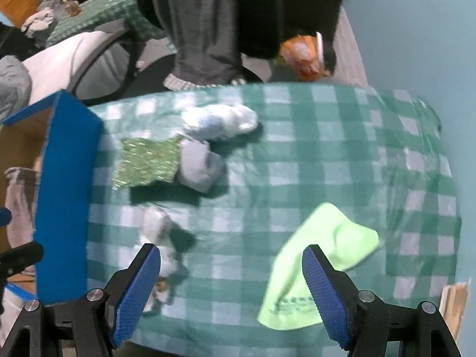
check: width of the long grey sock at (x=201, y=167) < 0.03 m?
nope
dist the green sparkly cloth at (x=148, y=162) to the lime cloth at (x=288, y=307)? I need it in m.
It's about 0.249 m.
